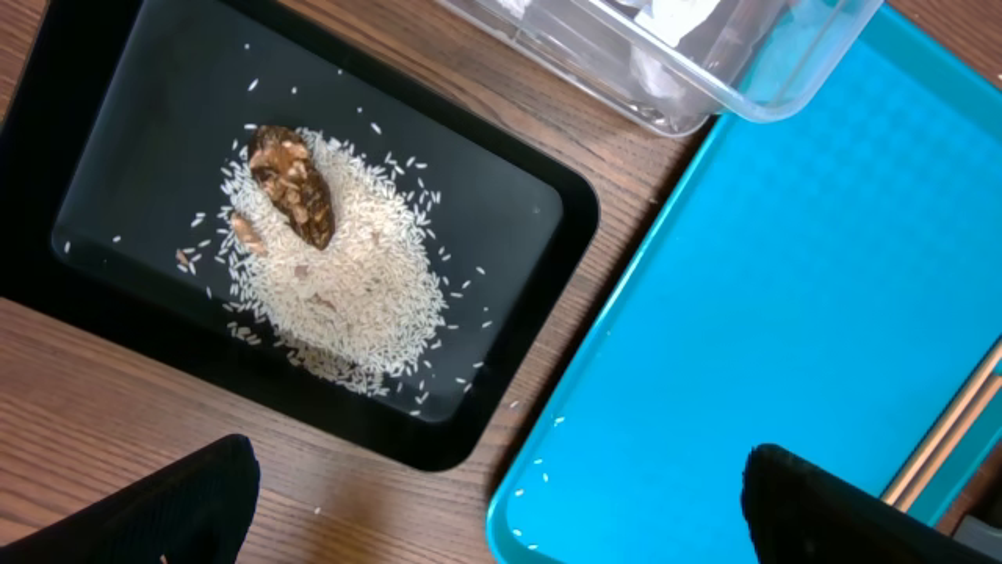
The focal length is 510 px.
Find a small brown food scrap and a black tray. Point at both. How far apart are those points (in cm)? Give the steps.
Small brown food scrap: at (287, 174), depth ≈ 25.9 cm
Black tray: at (133, 107), depth ≈ 26.4 cm
Difference across the image ≈ 9.1 cm
Depth difference = 26.4 - 25.9 = 0.5 cm
Total distance = √(difference across the image² + depth difference²) = √(9.1² + 0.5²) = 9.1 cm
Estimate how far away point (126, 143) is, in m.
0.267
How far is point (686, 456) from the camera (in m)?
0.347
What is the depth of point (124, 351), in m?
0.292
